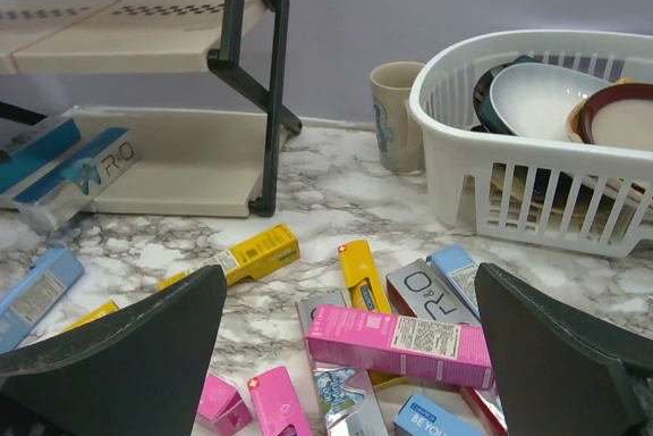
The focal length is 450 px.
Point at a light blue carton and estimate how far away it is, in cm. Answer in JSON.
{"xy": [57, 269], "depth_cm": 51.7}
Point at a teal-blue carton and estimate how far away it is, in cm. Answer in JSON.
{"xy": [432, 434], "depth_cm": 34.7}
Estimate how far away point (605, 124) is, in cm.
52.7
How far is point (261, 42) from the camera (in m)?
0.763
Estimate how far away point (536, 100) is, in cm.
58.5
